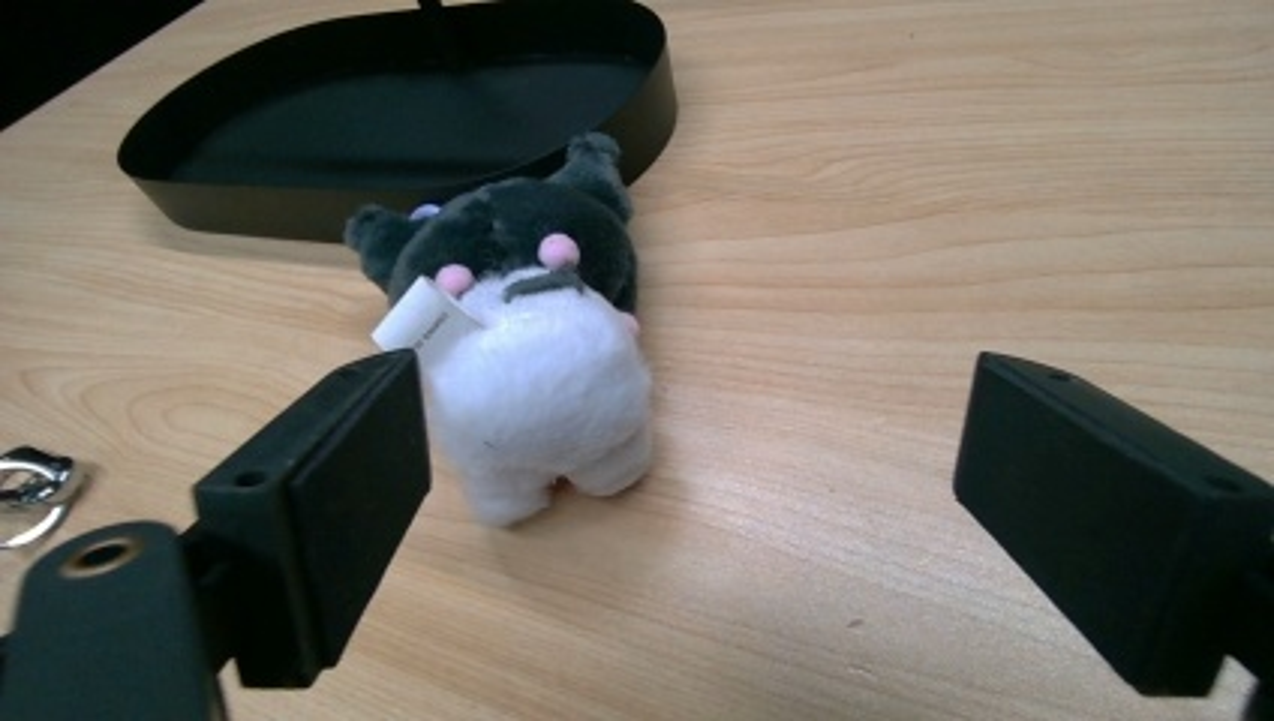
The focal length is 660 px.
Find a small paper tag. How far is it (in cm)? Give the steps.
Location: (428, 322)
Edge pixels: (396, 303), (443, 350)
Span in pixels = √((443 − 396)² + (350 − 303)²) = 66 px
Physical span ≈ 1.3 cm
Depth = focal length × physical span / span in pixels = 660 × 1.3 / 66 = 13.0 cm
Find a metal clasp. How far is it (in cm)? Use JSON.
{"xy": [37, 473], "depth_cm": 21.7}
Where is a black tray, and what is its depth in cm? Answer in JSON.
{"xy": [386, 109], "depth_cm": 35.3}
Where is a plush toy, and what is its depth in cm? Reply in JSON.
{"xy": [536, 386], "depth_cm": 13.5}
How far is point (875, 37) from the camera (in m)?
0.288
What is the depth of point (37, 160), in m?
0.433
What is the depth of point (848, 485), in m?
0.155
